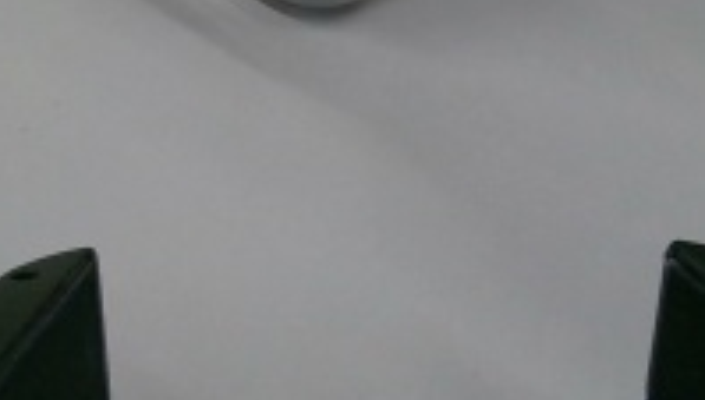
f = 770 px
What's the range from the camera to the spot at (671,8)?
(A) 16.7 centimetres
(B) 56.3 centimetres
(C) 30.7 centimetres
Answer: (C)
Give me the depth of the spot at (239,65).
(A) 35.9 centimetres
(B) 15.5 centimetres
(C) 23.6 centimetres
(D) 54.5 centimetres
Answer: (C)
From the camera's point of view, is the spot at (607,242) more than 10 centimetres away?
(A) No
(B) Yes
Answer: (B)
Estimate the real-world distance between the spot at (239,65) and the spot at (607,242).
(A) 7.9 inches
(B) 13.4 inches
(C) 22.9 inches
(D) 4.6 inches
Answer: (D)
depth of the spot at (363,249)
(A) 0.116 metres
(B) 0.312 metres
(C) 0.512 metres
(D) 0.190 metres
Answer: (D)
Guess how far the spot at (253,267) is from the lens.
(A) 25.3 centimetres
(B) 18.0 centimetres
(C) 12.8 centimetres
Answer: (B)
